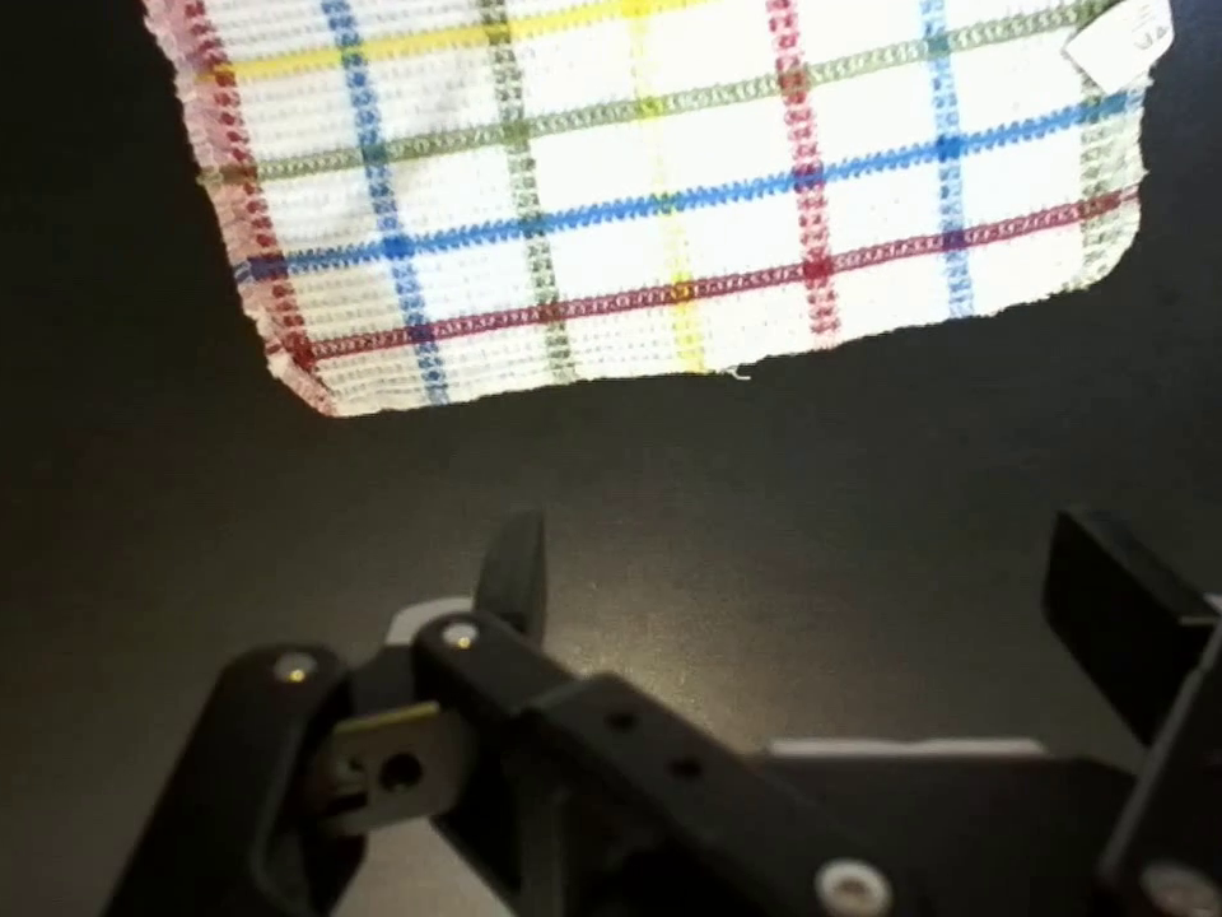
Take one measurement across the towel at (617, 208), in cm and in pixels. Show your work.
True size ≈ 28.8 cm
Endpoints: (215, 208), (1141, 208)
Apparent size = 1141 - 215 = 926 px
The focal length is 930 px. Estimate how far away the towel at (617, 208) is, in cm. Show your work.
Depth = focal length · true size / apparent size = 930 · 28.8 / 926 = 28.9 cm
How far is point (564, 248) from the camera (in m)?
0.295
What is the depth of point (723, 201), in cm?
29.0
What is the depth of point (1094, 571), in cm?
14.6
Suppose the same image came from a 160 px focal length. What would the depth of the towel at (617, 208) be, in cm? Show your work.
Depth = focal length · true size / apparent size = 160 · 28.8 / 926 = 5.0 cm
